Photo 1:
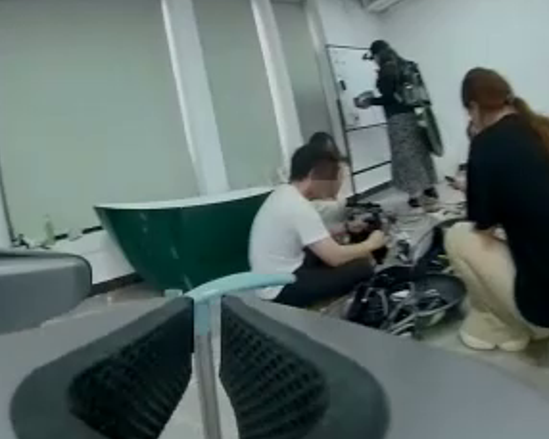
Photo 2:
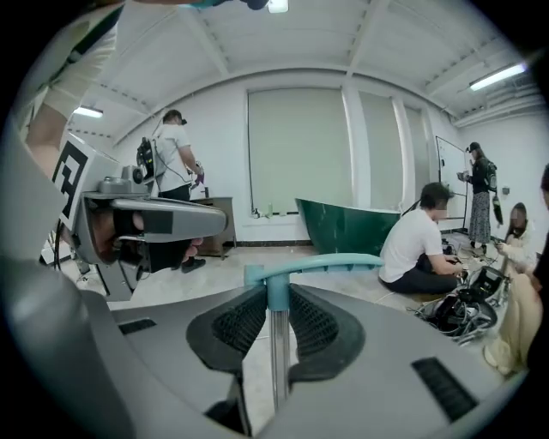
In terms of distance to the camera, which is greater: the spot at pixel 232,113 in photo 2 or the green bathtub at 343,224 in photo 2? the spot at pixel 232,113 in photo 2
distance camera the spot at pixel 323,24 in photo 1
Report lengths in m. 3.19 metres
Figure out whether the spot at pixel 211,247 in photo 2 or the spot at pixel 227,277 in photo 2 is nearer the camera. the spot at pixel 227,277 in photo 2
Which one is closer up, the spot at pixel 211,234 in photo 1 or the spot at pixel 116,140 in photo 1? the spot at pixel 211,234 in photo 1
